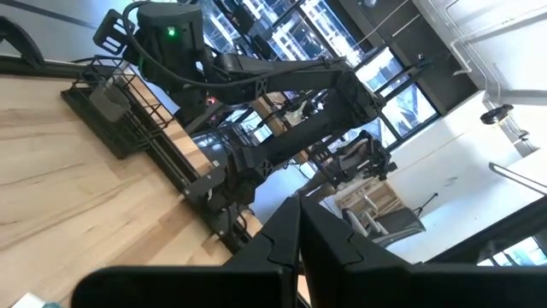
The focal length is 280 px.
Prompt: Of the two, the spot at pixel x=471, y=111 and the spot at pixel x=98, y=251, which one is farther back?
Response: the spot at pixel x=471, y=111

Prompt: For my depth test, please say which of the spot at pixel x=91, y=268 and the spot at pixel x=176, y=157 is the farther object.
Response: the spot at pixel x=176, y=157

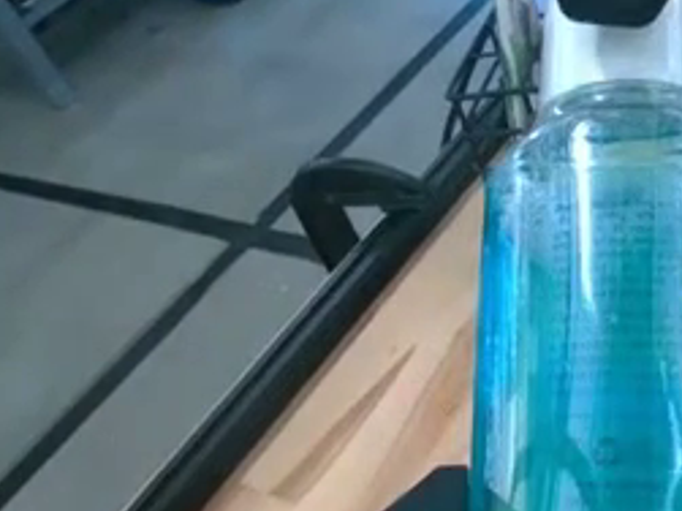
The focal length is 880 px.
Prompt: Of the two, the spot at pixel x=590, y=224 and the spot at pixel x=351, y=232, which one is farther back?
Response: the spot at pixel x=351, y=232

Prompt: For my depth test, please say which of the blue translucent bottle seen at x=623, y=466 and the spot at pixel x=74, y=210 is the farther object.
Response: the spot at pixel x=74, y=210

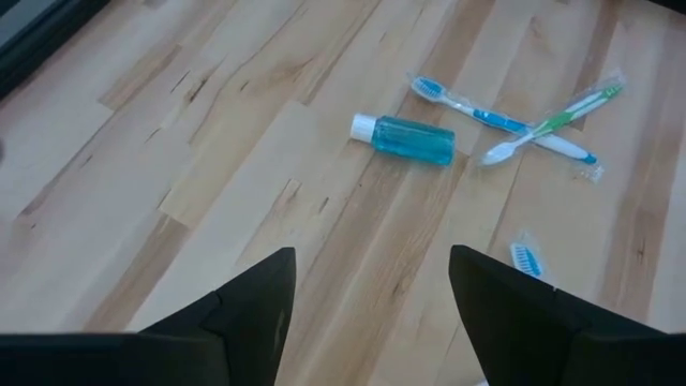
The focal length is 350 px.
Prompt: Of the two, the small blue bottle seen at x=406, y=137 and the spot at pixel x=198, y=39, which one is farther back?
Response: the spot at pixel x=198, y=39

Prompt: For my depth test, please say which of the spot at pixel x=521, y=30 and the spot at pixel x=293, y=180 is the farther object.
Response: the spot at pixel x=521, y=30

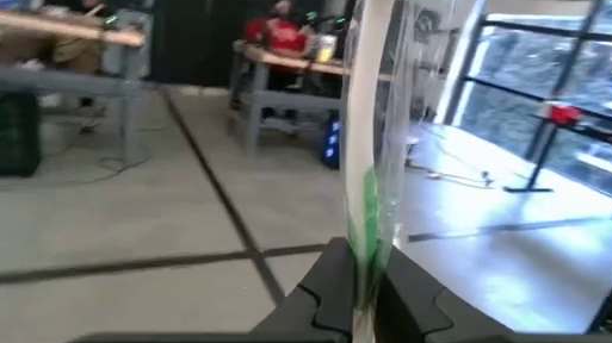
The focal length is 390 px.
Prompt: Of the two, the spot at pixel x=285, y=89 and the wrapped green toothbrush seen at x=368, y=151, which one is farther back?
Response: the spot at pixel x=285, y=89

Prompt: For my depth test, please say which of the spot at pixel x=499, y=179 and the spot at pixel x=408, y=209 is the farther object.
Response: the spot at pixel x=499, y=179

